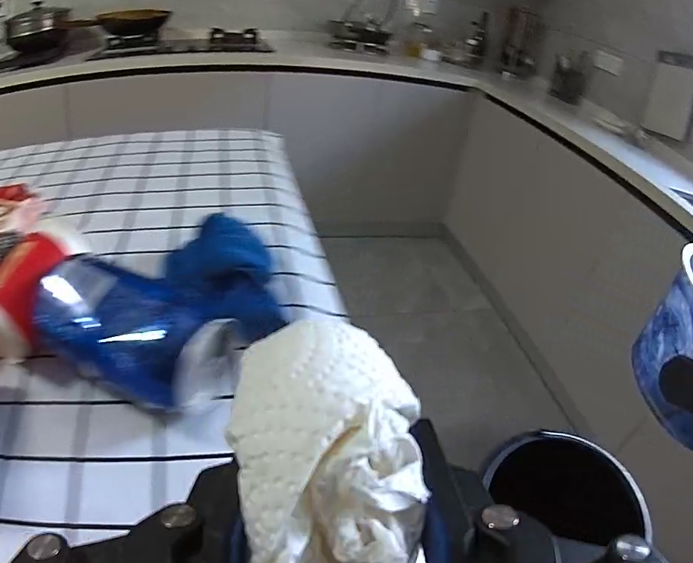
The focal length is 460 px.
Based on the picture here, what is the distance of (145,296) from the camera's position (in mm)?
216

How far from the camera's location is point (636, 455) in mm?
1053

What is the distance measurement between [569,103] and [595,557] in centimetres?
223.2

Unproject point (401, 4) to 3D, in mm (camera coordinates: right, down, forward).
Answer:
(278, -1380, 1953)

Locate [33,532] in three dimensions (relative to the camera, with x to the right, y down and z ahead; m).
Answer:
(-0.150, 0.117, 0.154)

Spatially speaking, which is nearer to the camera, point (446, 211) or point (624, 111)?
point (624, 111)

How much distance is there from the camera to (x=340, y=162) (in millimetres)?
1842

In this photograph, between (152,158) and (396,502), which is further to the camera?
(152,158)

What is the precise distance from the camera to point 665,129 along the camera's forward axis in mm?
1388

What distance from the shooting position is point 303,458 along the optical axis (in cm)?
8.4

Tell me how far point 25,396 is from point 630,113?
2.106 metres

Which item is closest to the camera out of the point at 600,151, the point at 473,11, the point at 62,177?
the point at 62,177

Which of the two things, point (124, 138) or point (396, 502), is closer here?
point (396, 502)

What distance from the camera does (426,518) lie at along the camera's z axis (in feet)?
0.266

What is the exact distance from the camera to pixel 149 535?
0.065m

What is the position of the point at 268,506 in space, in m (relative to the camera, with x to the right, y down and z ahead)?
(-0.015, 0.043, 0.079)

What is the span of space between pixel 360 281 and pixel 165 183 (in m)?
1.408

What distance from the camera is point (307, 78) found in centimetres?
158.5

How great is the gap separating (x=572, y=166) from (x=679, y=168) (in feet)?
1.732

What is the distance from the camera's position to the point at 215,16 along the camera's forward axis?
1.793 m

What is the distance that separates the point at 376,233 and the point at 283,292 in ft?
5.912

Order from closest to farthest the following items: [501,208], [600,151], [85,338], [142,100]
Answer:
[85,338] < [600,151] < [142,100] < [501,208]

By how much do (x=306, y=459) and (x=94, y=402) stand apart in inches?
7.77
